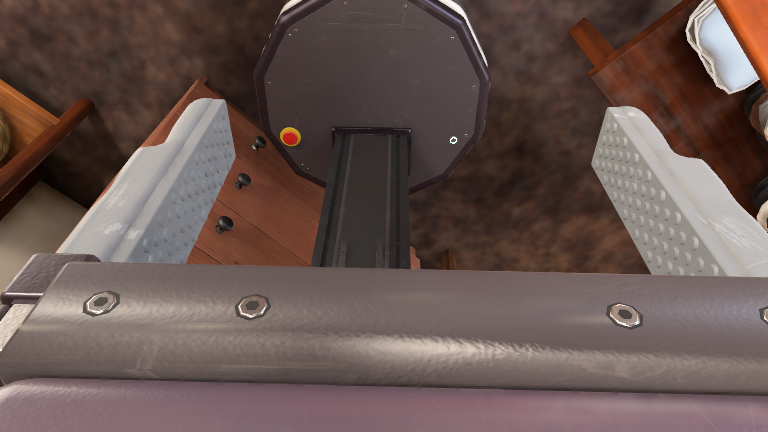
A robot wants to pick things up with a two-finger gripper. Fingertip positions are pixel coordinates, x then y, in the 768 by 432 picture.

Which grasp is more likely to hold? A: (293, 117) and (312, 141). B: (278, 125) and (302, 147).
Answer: B

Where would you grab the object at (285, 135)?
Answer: [[278, 132], [302, 141]]

